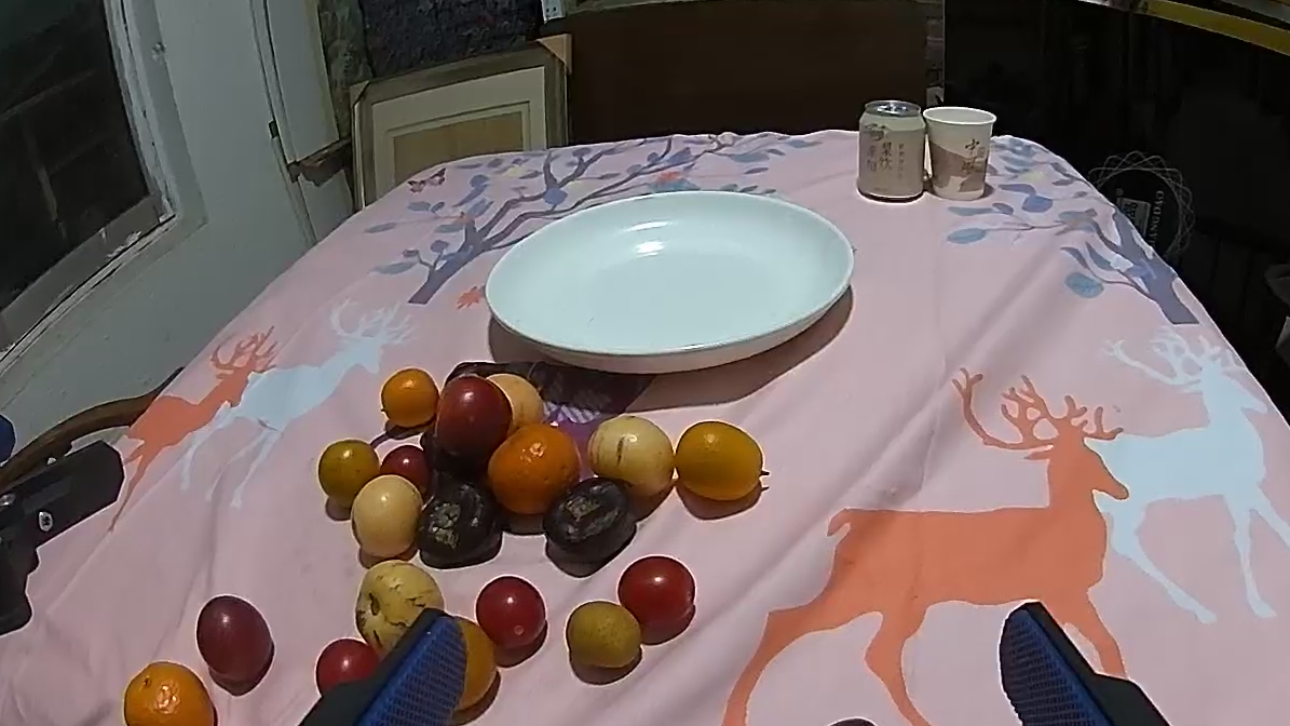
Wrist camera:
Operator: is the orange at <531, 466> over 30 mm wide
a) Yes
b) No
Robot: a)
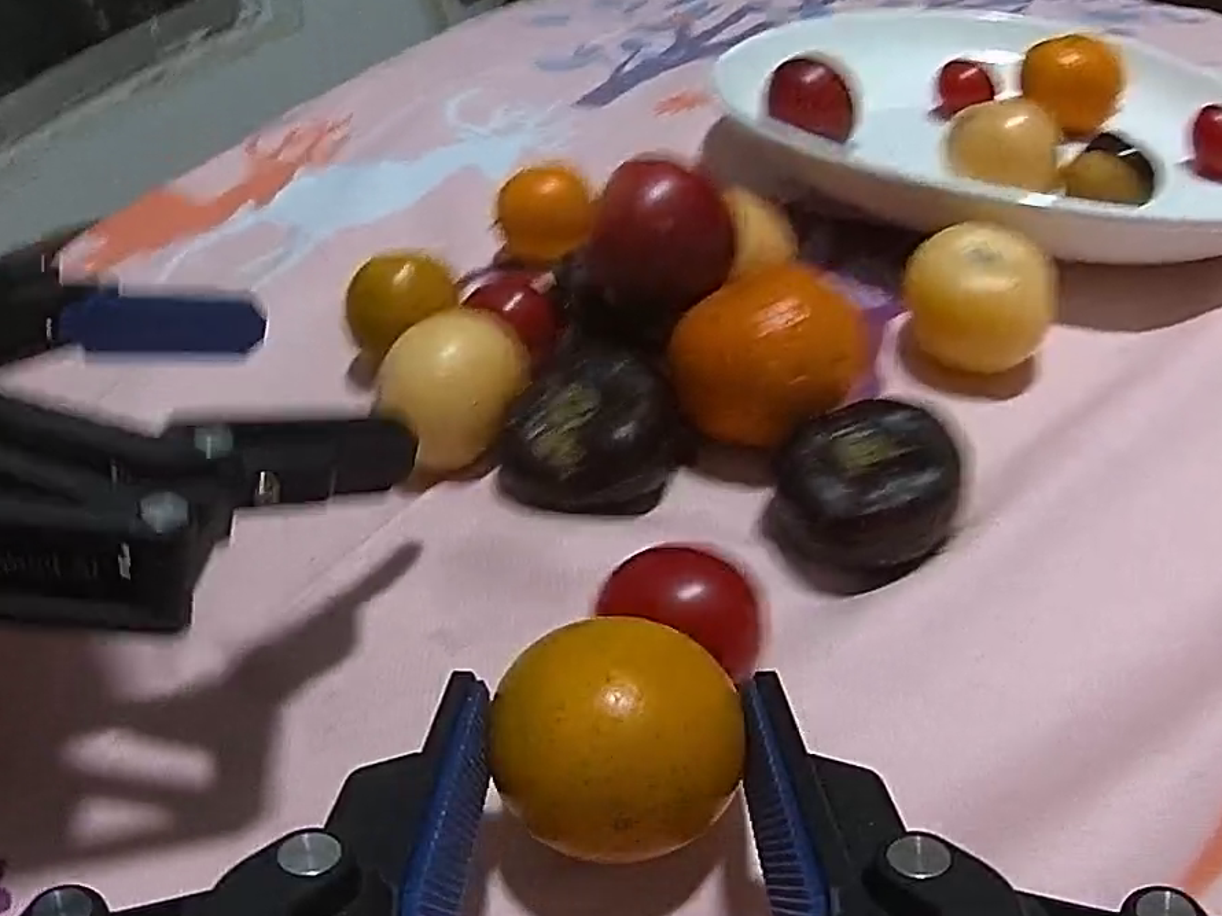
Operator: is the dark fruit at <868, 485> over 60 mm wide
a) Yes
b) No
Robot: b)
